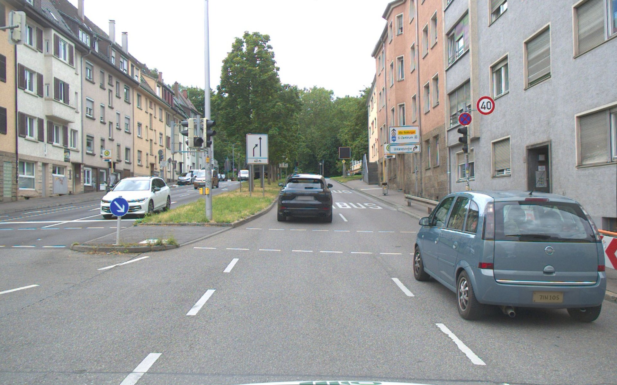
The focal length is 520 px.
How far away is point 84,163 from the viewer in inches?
1664

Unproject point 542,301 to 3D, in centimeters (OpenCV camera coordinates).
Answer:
(249, 116, 564)

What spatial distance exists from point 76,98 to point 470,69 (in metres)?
32.7

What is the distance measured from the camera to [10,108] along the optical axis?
3182 centimetres

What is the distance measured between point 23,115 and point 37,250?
85.2 ft

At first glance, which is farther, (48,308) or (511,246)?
(48,308)

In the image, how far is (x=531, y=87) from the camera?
16.0 m

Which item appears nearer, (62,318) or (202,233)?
(62,318)

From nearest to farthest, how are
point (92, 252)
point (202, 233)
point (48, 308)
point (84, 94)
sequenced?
point (48, 308) → point (92, 252) → point (202, 233) → point (84, 94)

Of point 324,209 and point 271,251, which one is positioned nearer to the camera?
point 271,251

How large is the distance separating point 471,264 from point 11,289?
650 centimetres

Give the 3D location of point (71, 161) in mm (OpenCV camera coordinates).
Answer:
(-18700, -2068, 40083)

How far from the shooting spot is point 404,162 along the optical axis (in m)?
37.1

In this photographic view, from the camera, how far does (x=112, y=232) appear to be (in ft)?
48.3

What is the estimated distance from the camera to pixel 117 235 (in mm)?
13614

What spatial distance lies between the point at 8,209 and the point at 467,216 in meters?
25.3

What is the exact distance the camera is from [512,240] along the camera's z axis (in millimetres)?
5878

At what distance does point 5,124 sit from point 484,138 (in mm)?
27523

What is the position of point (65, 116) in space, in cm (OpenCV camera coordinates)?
(-1823, -506, 3805)

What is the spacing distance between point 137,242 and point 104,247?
26.8 inches

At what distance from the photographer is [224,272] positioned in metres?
9.30

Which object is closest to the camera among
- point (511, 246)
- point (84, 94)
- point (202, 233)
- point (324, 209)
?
point (511, 246)

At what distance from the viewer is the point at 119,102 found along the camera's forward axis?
167 feet
